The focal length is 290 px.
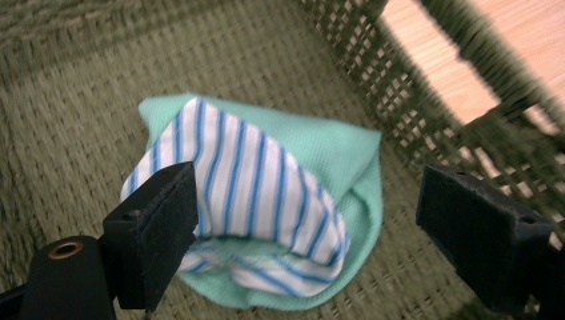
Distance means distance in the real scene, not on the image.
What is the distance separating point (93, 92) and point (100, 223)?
4.08 inches

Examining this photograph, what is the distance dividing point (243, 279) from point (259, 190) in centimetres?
5.2

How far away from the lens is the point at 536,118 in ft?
0.382

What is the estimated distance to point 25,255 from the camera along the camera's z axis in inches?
6.98

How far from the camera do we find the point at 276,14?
0.255 meters

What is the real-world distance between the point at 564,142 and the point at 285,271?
0.139 m

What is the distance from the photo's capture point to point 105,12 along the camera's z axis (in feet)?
0.802

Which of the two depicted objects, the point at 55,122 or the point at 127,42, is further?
the point at 127,42

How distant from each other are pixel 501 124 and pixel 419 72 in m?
0.054

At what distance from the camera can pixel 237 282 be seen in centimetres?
16.6

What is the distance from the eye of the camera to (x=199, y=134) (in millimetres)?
167

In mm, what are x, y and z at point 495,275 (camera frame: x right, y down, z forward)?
(50, 27, 68)

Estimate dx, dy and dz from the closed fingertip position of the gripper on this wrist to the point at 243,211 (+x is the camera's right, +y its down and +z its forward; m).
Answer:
(-0.031, 0.021, 0.048)

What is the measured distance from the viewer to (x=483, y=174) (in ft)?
0.513

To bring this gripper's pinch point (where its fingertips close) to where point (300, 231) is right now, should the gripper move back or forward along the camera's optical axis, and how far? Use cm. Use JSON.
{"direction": "forward", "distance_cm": 4.9}

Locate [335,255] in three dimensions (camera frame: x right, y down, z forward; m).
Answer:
(0.029, 0.053, 0.162)

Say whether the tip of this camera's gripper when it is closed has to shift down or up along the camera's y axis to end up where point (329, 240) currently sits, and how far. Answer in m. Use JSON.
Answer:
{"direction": "down", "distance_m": 0.037}

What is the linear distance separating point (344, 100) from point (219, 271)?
157 mm

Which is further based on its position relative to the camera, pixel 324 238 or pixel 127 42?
pixel 127 42

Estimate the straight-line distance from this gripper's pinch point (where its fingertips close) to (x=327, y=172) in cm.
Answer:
7.1

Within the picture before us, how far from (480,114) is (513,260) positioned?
221 millimetres

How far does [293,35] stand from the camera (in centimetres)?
24.9

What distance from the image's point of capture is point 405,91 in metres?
0.182

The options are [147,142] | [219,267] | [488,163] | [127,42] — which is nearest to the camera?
[488,163]

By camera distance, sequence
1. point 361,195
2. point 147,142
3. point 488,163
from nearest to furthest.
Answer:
point 488,163 → point 361,195 → point 147,142

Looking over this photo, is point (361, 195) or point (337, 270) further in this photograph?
point (361, 195)

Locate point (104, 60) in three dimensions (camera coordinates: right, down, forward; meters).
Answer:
(-0.145, -0.081, 0.235)
